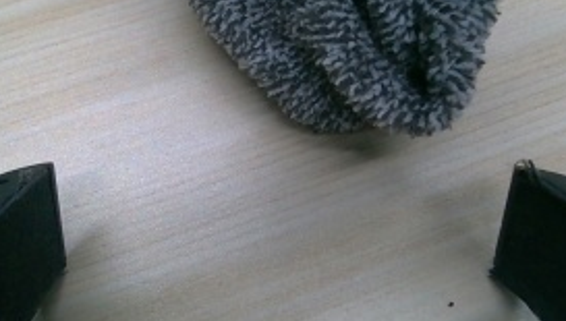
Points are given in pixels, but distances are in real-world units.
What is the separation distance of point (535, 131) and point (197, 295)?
9.1cm

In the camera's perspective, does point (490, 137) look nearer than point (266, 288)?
No

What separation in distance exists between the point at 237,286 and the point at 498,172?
6.7 centimetres

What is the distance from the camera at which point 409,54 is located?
0.298 feet

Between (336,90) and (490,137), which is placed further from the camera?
(490,137)

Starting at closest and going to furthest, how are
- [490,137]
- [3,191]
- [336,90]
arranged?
[3,191], [336,90], [490,137]

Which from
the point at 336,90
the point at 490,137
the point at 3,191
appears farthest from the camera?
the point at 490,137

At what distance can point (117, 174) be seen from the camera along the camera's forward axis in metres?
0.10

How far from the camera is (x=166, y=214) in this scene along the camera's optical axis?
0.10m

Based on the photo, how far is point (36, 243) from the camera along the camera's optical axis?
0.242 feet

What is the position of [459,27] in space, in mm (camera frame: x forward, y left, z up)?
(86, -32, 24)

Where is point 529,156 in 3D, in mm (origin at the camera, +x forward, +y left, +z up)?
(114, -59, 1)

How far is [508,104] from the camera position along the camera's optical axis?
12.0cm

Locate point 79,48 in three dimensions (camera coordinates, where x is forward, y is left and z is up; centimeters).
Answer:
(11.8, 5.6, 3.1)

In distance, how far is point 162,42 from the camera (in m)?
0.12

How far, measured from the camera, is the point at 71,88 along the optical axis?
11.3 cm

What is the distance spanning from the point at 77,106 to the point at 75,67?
0.042ft

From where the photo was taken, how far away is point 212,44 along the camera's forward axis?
4.83 inches

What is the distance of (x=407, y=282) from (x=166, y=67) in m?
0.08

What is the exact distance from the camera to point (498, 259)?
99 mm

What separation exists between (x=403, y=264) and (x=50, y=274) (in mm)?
73

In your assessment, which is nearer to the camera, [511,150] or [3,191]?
[3,191]

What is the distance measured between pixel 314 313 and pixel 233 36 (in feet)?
0.21
